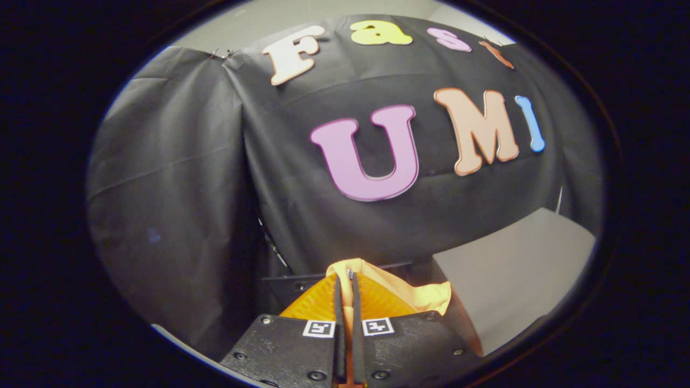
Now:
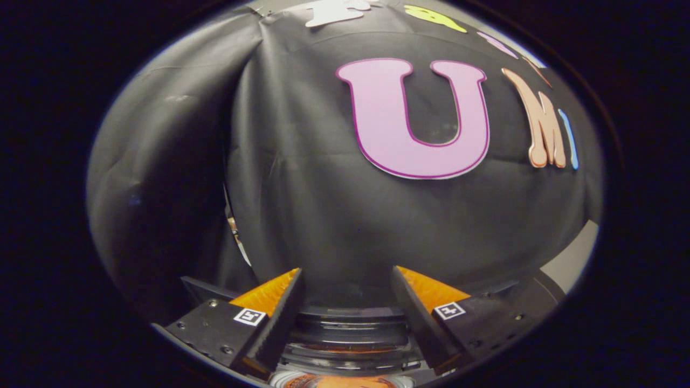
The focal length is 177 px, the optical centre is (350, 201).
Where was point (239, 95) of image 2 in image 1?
[251, 167]
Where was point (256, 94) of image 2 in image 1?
[262, 162]
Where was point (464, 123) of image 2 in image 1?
[397, 160]
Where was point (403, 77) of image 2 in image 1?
[353, 135]
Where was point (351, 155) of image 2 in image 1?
[332, 193]
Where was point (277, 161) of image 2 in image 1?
[290, 204]
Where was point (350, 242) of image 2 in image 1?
[345, 242]
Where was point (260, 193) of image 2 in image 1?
[286, 223]
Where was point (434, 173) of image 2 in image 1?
[385, 195]
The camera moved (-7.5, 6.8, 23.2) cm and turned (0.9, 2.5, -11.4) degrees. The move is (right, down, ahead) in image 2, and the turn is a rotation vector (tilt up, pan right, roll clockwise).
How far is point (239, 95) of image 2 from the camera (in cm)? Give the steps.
Same point in image 1: (251, 167)
Lens distortion: too large to triangulate
Estimated depth ~ 23.7 cm
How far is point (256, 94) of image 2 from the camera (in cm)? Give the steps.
Same point in image 1: (262, 162)
Lens distortion: too large to triangulate
Estimated depth ~ 26.2 cm
